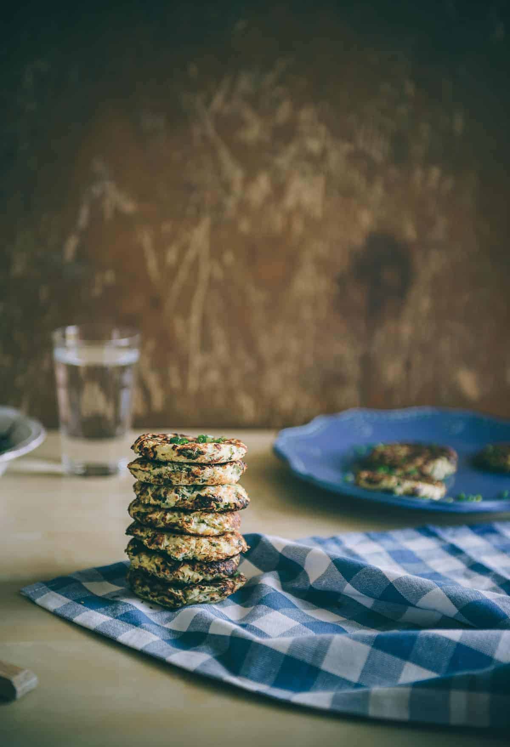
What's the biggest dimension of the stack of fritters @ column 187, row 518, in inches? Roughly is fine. 4 inches
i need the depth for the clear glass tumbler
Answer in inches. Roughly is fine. 35 inches
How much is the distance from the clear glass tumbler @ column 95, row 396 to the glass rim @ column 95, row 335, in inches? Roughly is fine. 2 inches
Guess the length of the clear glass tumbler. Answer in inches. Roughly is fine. 5 inches
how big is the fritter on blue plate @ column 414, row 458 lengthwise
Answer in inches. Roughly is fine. 3 inches
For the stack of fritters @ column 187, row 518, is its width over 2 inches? Yes
